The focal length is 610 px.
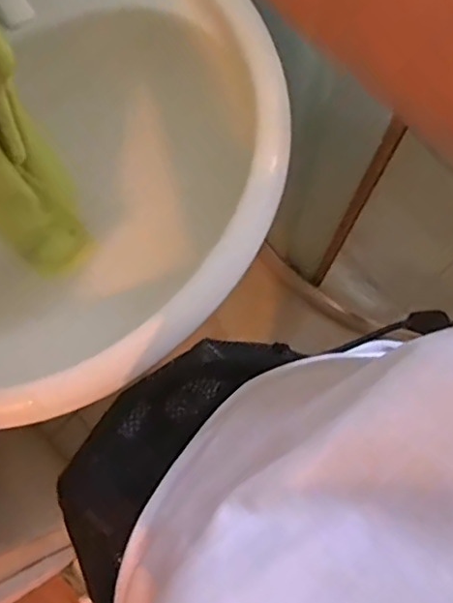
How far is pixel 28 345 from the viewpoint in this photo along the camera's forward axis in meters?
0.665

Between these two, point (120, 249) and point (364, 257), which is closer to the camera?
point (120, 249)

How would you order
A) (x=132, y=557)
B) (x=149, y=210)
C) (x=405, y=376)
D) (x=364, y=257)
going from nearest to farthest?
(x=405, y=376) → (x=132, y=557) → (x=149, y=210) → (x=364, y=257)

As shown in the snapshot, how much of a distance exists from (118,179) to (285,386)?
44.6cm

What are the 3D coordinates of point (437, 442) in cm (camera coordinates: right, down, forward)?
(7.5, 5.0, 21.4)

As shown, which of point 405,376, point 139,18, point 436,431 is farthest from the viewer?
point 139,18

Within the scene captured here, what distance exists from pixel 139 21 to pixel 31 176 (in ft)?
0.776

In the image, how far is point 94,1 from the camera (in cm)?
65.9

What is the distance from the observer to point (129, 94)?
68.6 centimetres

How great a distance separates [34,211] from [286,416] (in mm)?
332

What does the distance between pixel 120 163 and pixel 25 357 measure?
0.246 metres

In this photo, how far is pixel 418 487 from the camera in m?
0.209

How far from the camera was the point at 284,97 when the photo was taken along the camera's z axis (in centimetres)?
56.6

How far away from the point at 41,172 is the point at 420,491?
17.27 inches

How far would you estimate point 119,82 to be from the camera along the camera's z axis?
682 mm

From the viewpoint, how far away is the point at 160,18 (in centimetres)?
64.1

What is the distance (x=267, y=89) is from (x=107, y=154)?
8.96 inches

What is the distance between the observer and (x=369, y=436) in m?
0.232

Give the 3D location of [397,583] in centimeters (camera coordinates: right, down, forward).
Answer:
(5.5, 9.1, 19.2)

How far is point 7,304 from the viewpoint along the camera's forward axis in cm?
65.6

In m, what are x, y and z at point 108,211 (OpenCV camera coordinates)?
(-0.138, -0.105, 0.724)

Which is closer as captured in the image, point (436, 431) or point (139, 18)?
point (436, 431)
